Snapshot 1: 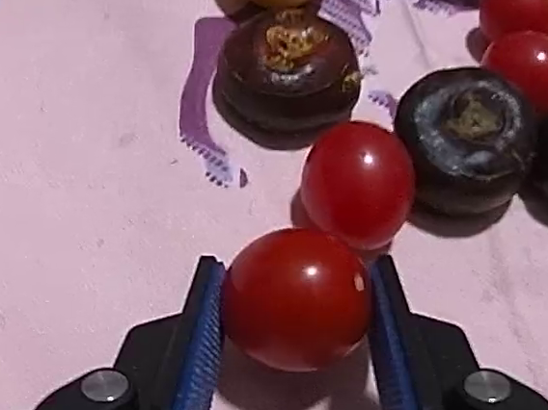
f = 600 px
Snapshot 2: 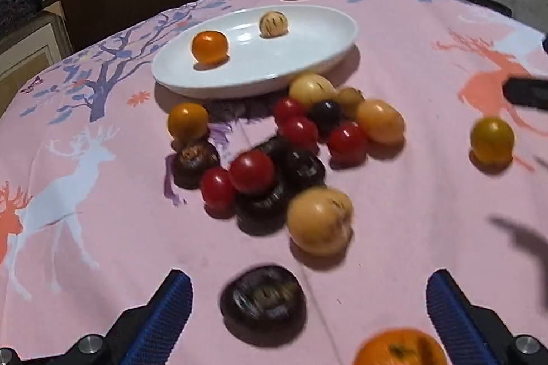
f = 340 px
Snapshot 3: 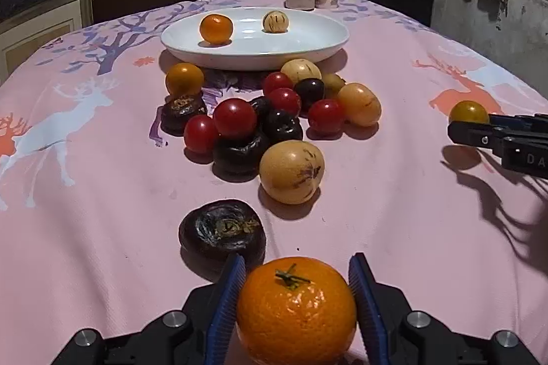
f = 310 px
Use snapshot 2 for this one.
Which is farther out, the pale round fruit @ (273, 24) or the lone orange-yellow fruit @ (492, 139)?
the pale round fruit
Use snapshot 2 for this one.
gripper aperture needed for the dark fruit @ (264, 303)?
4.6cm
